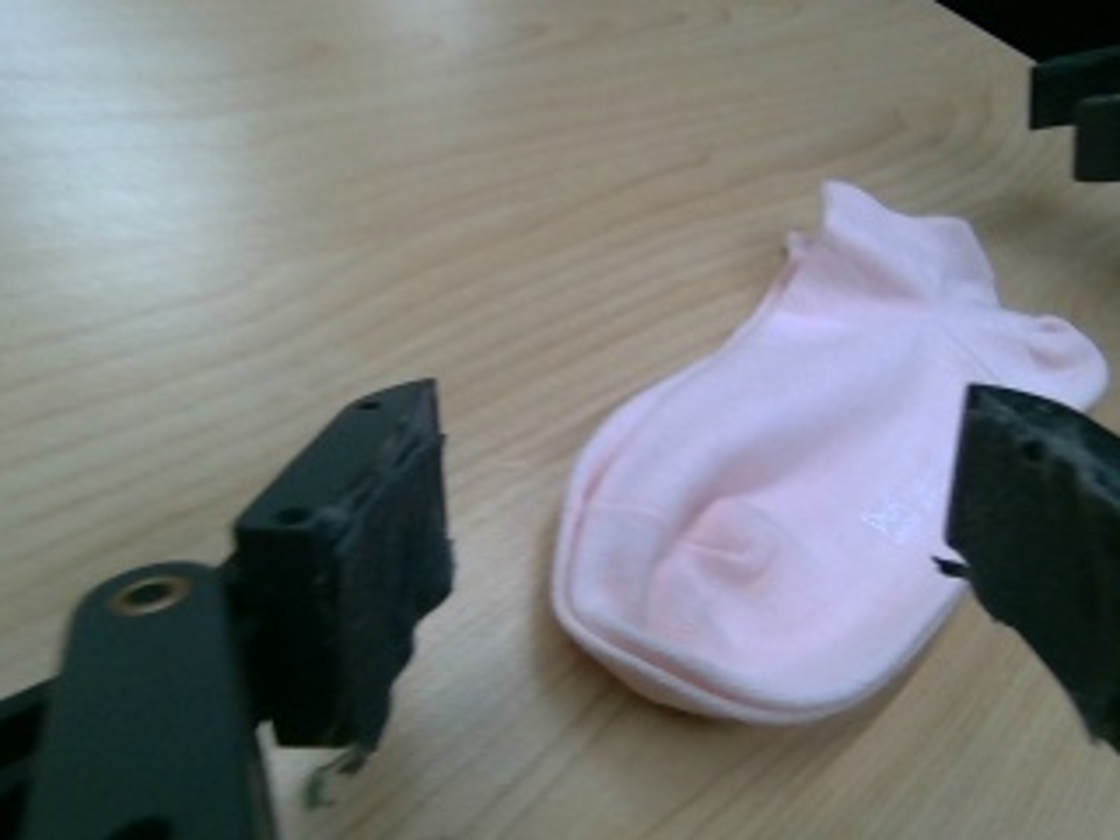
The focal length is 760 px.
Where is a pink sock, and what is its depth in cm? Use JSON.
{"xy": [754, 593], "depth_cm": 14.5}
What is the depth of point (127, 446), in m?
0.13
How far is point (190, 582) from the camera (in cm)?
6.5
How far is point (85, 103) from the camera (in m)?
0.19
